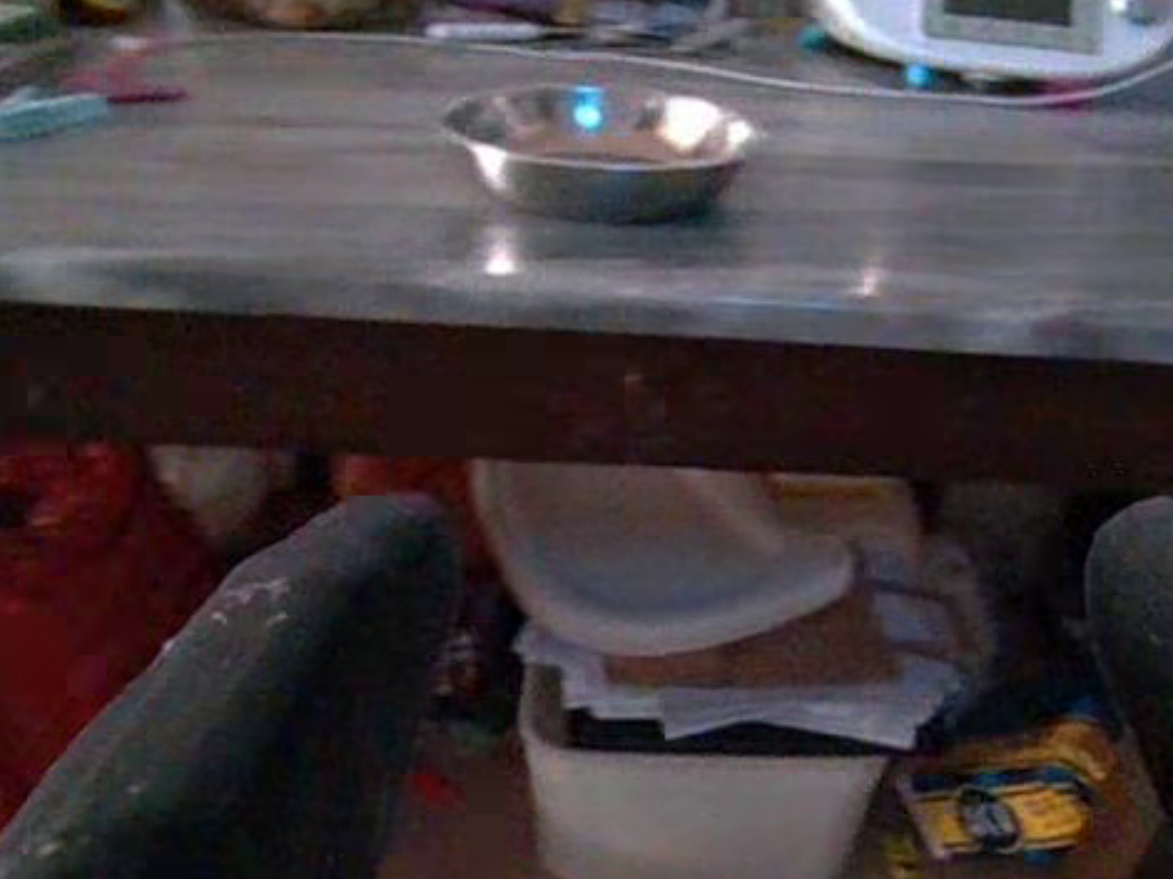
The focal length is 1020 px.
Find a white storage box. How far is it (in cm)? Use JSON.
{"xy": [693, 795], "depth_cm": 81.8}
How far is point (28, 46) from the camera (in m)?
0.499
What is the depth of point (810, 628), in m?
0.846
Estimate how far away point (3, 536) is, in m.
0.582
